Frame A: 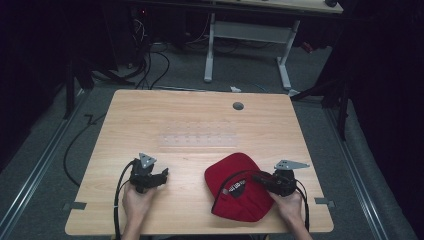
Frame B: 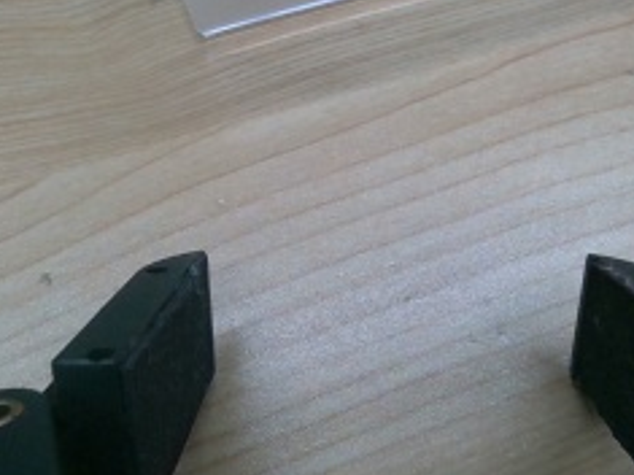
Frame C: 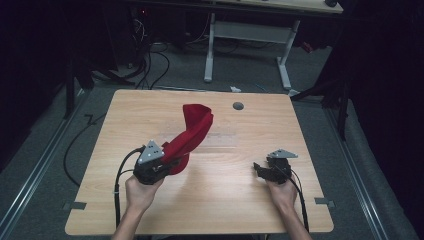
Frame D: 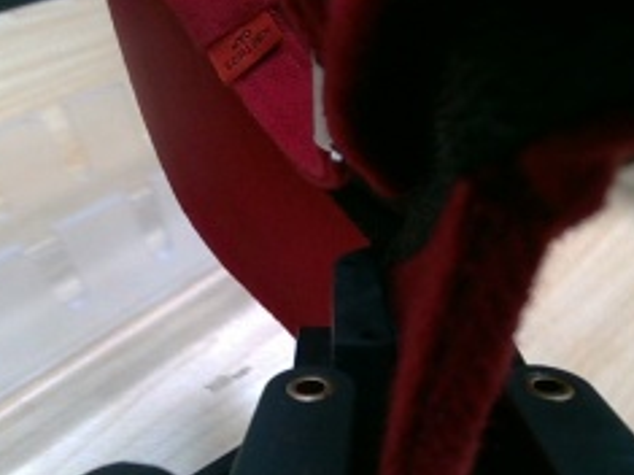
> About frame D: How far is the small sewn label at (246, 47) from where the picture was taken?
About 13.7 cm.
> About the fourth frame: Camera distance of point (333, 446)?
I'd estimate 6.4 cm.
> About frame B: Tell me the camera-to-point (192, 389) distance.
It's roughly 9.7 cm from the lens.
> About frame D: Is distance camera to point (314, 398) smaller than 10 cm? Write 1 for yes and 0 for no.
1
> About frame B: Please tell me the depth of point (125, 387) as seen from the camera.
Roughly 7.2 cm from the viewpoint.
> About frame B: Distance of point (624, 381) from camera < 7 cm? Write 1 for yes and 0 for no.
0
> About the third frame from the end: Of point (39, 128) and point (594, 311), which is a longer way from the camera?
Farther: point (39, 128)
